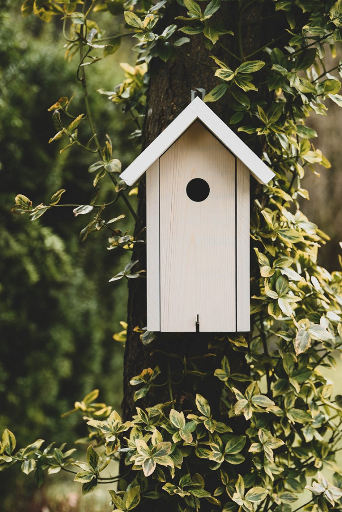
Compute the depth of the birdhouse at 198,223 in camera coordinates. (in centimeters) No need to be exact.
The camera is 96 centimeters from the birdhouse at 198,223.
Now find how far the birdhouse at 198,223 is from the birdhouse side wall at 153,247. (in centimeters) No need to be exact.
Looks like 7 centimeters.
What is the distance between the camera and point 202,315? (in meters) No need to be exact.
Somewhere near 0.95 meters.
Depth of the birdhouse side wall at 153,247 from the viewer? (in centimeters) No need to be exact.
Somewhere near 96 centimeters.
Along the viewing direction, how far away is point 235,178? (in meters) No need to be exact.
That's 0.97 meters.
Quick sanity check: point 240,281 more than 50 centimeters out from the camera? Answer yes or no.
yes
